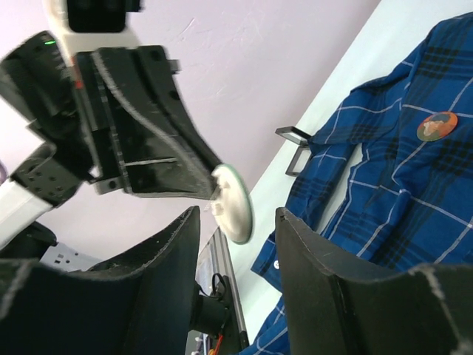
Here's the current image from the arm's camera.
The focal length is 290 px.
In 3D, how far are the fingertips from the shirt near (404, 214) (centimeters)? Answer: 25.3 cm
